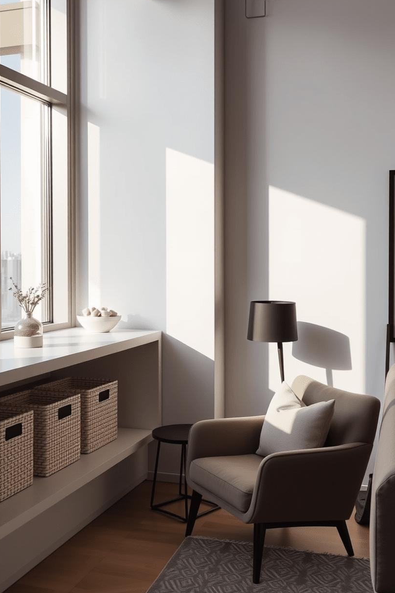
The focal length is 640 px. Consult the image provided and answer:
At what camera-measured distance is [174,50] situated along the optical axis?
146 inches

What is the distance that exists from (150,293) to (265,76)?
1450 mm

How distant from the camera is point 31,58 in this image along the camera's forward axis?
12.0 ft

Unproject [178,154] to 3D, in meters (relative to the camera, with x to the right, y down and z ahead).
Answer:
(-0.11, -0.82, 3.71)

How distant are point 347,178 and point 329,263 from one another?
1.60 feet

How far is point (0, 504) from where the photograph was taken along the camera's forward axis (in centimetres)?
239

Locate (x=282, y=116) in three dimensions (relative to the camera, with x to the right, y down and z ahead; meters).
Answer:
(0.50, -1.06, 3.79)

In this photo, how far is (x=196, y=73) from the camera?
3660mm

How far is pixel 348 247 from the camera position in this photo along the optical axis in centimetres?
368

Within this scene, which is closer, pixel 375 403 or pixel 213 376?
pixel 375 403

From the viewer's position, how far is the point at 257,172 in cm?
385

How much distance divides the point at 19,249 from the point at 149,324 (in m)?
0.86

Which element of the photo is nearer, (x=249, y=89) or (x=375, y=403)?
(x=375, y=403)

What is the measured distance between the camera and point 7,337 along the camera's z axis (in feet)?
10.7

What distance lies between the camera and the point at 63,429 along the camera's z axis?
9.46 ft

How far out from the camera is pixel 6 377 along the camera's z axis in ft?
7.41

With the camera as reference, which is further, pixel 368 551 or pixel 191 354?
pixel 191 354

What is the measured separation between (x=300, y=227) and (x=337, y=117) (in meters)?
0.65

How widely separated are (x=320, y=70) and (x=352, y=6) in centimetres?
38

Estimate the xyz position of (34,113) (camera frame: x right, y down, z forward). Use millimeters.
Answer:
(-933, -1047, 3664)

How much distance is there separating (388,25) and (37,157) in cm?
212
